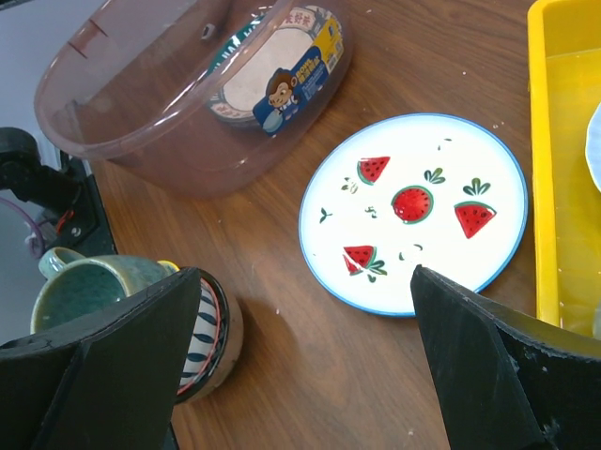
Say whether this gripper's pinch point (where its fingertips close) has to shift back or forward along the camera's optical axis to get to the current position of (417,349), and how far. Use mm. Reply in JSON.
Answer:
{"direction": "forward", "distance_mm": 165}

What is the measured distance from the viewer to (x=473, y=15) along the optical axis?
43.3cm

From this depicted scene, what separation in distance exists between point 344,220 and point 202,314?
16.1 centimetres

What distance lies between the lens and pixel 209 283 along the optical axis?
35.0cm

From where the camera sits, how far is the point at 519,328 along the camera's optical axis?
8.3 cm

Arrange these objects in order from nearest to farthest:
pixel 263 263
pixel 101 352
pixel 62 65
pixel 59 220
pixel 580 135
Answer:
pixel 101 352
pixel 580 135
pixel 263 263
pixel 62 65
pixel 59 220

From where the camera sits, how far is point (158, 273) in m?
0.304

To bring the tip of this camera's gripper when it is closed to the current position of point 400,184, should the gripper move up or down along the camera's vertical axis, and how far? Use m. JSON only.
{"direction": "up", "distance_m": 0.064}

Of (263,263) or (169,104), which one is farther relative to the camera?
(169,104)

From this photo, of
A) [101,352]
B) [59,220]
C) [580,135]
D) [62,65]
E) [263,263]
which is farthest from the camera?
[59,220]

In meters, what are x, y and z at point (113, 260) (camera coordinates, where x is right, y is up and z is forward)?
(-0.152, -0.023, 0.286)

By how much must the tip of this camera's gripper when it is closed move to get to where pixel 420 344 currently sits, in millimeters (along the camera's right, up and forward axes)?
(97, -80, 166)

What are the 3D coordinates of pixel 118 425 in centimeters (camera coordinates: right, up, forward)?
(-4.4, -4.6, 8.6)

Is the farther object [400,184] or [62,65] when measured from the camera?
[62,65]

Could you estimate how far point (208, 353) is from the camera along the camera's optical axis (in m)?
0.315

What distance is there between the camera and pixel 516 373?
7.5cm

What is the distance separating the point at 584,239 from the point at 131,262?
0.363m

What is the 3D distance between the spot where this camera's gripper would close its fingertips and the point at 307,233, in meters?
0.228

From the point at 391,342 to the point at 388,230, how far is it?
10.2cm

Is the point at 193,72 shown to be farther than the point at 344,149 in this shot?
Yes

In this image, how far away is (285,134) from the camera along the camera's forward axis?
0.430m

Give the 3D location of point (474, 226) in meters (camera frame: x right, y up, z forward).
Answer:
(0.142, 0.004, 0.314)

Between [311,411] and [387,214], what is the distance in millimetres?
194

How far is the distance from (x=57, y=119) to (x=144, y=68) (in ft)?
0.566

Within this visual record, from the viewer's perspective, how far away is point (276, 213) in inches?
17.19

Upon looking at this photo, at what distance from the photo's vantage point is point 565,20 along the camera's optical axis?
33.2cm

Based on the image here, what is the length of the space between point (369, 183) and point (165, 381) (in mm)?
300
